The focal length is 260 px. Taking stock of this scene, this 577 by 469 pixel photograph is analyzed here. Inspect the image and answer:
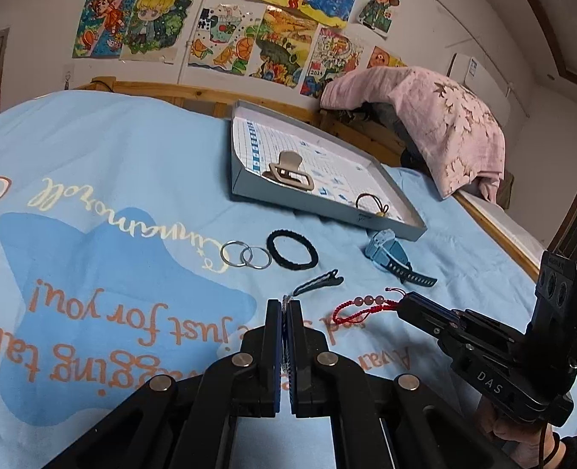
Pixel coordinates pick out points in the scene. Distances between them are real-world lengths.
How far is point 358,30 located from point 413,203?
3.506 ft

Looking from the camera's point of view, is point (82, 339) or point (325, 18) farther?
point (325, 18)

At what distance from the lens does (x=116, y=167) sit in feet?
0.695

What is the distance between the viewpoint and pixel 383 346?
20.0 cm

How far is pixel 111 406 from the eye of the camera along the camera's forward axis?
85mm

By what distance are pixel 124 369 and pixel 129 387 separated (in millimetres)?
11

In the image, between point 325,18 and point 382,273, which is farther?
point 325,18

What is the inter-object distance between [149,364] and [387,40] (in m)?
1.584

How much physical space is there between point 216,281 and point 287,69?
3.823 feet

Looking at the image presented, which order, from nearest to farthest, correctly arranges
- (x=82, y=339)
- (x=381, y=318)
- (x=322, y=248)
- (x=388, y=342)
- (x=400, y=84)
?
(x=82, y=339) → (x=388, y=342) → (x=381, y=318) → (x=322, y=248) → (x=400, y=84)

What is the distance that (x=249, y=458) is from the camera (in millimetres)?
99

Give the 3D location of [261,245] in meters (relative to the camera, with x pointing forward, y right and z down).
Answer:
(0.267, -0.027, 0.011)

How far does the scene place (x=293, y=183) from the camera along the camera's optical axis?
1.031 ft

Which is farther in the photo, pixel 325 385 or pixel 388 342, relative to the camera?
pixel 388 342

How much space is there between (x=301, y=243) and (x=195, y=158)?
0.169 meters

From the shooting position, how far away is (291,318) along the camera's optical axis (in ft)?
0.335

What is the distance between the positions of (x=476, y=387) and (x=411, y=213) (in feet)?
1.342

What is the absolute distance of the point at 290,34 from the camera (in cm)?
93.8

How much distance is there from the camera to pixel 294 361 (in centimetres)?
7.5

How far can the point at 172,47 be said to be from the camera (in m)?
0.817

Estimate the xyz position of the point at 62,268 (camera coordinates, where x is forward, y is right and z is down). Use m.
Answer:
(0.121, -0.146, 0.021)

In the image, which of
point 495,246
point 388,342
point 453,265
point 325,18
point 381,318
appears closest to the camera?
point 388,342

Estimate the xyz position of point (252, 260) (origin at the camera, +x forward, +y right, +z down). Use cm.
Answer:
(24.5, -3.4, 2.5)
